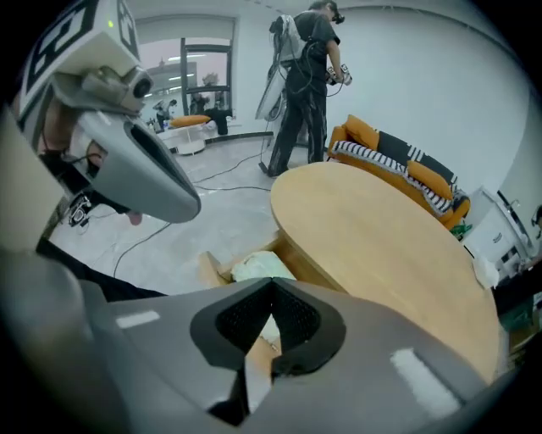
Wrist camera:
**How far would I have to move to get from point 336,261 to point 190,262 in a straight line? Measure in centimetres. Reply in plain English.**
Point 336,261 and point 190,262 sit about 69.4 cm from each other.

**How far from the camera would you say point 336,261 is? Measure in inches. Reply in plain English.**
Along the camera's viewing axis, point 336,261 is 6.9 in out.

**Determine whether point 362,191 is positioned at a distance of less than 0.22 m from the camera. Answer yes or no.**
No.

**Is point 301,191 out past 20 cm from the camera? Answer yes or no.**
Yes.

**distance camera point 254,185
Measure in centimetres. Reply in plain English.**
The estimated depth of point 254,185 from the camera is 112.9 cm.

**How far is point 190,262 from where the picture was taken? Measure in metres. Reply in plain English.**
Point 190,262 lies at roughly 0.587 m from the camera.

